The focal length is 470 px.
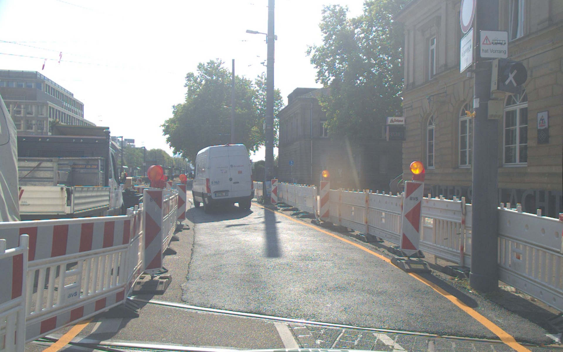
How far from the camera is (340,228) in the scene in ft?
41.5

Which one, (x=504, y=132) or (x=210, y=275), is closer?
(x=210, y=275)

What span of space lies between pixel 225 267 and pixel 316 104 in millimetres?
48153

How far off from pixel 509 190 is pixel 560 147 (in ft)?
8.95

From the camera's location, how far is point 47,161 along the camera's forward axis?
31.7ft

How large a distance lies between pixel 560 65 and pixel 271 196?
11.9m

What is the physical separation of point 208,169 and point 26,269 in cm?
1568

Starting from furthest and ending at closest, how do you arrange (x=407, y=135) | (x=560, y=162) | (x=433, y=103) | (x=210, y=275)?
1. (x=407, y=135)
2. (x=433, y=103)
3. (x=560, y=162)
4. (x=210, y=275)

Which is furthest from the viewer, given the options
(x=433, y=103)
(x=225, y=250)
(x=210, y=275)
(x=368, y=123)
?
(x=368, y=123)

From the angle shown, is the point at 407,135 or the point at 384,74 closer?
the point at 407,135

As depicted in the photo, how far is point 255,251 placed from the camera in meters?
8.99

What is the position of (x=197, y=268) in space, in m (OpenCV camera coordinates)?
(-1.46, 1.49, 7.77)

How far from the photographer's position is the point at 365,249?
8.92 m

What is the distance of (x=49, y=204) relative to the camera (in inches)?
284

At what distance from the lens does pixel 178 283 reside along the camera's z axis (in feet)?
21.2

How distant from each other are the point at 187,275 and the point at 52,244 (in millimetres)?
3559

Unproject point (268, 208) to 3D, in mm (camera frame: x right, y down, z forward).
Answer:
(-759, 1425, 20140)

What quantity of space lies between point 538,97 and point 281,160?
52761 mm

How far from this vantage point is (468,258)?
7076 mm

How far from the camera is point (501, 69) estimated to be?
698 inches

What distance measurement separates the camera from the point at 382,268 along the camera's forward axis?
727 centimetres

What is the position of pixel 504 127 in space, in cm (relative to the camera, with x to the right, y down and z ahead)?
(832, -166, 1804)

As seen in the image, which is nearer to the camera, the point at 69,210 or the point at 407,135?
the point at 69,210
